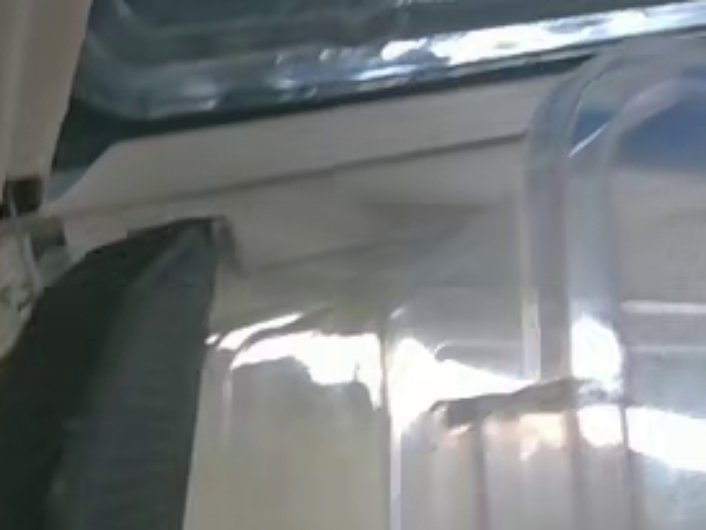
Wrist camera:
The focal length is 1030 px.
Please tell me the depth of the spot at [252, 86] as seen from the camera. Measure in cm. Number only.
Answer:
16.5
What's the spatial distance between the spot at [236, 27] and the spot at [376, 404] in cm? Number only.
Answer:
7.1
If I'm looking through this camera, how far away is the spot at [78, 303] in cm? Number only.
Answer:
8.1
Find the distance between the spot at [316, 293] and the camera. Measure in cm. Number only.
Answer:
18.3
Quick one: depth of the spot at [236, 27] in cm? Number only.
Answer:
16.3
